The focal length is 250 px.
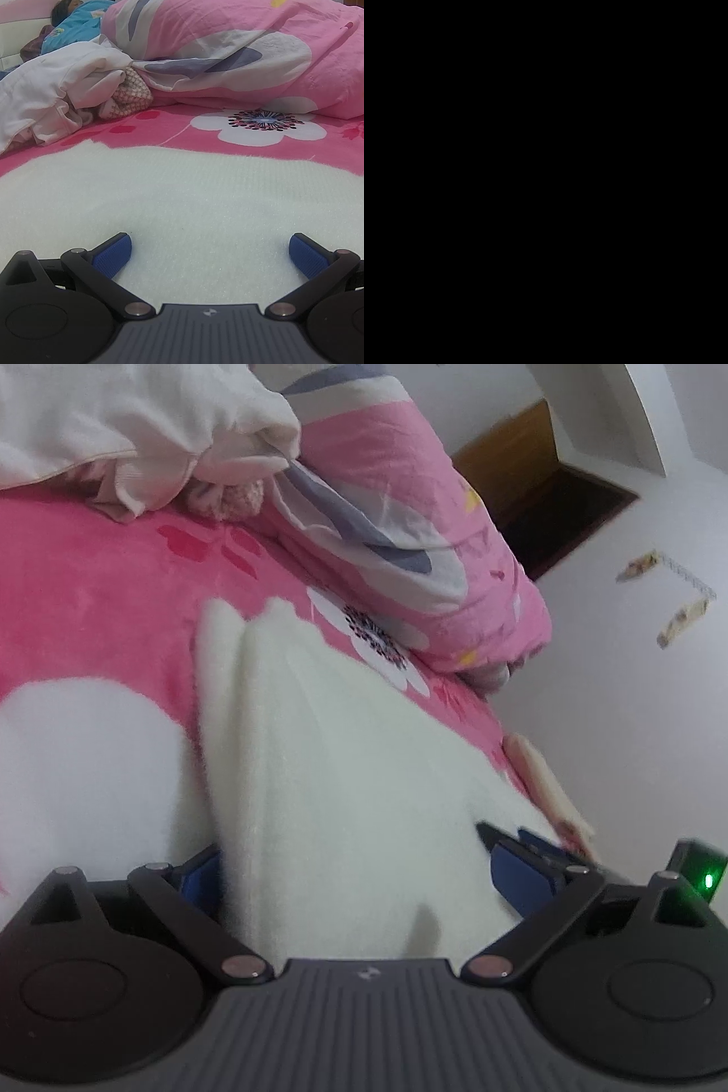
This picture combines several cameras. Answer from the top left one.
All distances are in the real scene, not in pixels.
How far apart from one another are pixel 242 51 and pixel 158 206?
36.4 centimetres

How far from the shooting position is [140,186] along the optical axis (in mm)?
185

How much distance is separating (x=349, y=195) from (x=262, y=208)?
0.084 meters

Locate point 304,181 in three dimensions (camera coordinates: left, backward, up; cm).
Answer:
(-10.6, -19.5, 0.1)

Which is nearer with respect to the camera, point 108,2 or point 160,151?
point 160,151

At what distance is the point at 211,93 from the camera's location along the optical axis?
0.469m

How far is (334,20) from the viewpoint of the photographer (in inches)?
15.84

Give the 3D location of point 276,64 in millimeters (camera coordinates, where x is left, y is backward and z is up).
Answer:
(-165, -385, 213)

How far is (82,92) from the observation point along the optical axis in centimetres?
41.5

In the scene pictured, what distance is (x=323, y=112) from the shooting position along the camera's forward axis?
1.412 ft

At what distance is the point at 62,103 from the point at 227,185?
1.171 feet

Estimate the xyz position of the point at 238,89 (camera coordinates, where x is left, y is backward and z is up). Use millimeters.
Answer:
(-105, -440, 177)

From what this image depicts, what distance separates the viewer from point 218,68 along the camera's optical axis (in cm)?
42.3

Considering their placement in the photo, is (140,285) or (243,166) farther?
(243,166)

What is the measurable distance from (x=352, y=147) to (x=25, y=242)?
442 mm

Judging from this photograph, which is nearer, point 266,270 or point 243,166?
point 266,270

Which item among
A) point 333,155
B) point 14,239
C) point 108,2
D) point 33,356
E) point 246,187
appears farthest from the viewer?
point 108,2

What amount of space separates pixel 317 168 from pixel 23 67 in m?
0.544

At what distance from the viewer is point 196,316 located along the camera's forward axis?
5.6 cm

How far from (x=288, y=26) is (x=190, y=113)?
277 millimetres

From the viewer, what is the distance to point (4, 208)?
0.532ft

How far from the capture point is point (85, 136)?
1.348 ft

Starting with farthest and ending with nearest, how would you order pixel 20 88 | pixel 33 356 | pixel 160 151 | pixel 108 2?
pixel 108 2 > pixel 20 88 > pixel 160 151 > pixel 33 356
